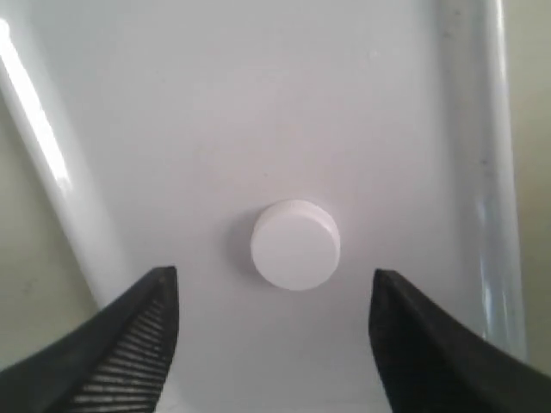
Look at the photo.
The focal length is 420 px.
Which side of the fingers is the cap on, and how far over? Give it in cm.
0.8 centimetres to the right

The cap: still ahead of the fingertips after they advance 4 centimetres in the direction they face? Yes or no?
Yes

